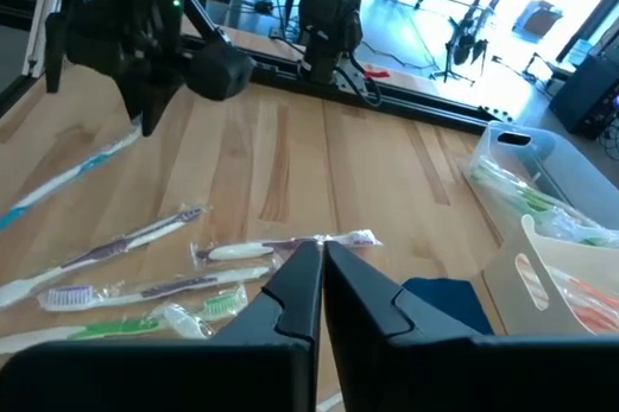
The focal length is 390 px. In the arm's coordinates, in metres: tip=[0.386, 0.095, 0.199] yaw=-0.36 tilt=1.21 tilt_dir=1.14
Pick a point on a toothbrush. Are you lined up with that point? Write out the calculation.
Toothbrush: pixel (13, 292)
Where the gripper would land if it went straight down: below the image
Error right in the image ≈ -0.177 m
Error up in the image ≈ 0.087 m
Image right, in the arm's axes = (cos(yaw), sin(yaw)) = (cos(-0.36), sin(-0.36)) = (0.936, -0.352)
Image up, in the arm's axes = (-sin(yaw), cos(yaw)) = (0.352, 0.936)
Move = error right × image right + error up × image up = -0.177 × (0.936, -0.352) + 0.087 × (0.352, 0.936) = (-0.135, 0.144) m
Target = tip + move = (0.386, 0.095) + (-0.135, 0.144) = (0.251, 0.239) m
Distance to move = √((-0.135)² + 0.144²) = 0.197 m
Lined up (within 0.02 m)? 0.197 ≥ 0.02, so no
